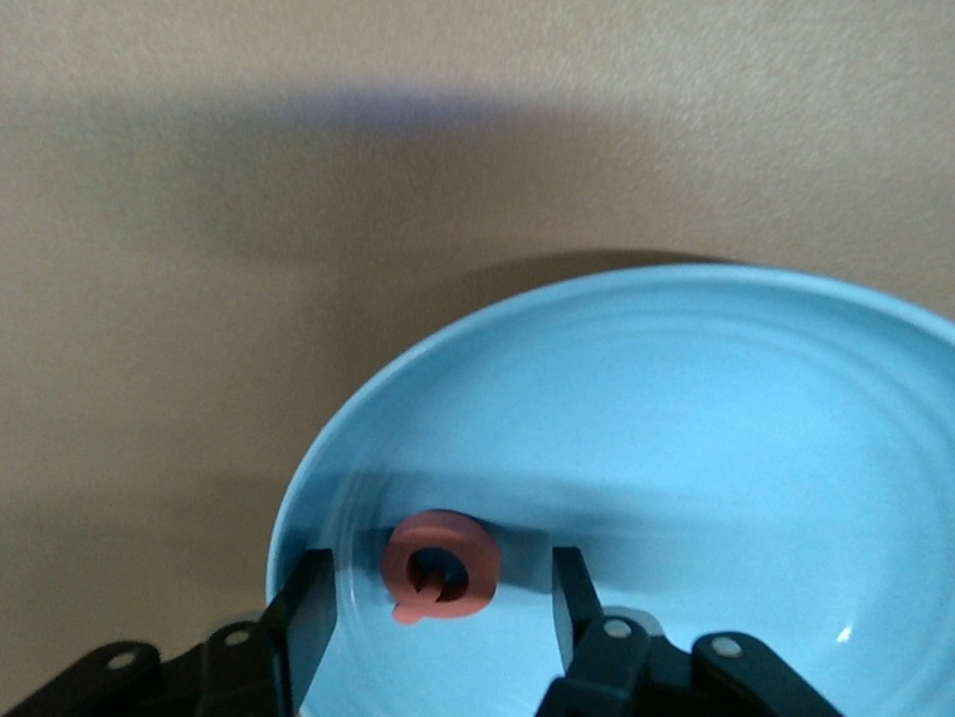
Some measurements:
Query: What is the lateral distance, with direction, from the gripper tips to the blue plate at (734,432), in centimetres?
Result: 7.2 cm to the right
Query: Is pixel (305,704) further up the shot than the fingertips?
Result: no
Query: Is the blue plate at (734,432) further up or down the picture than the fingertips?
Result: up
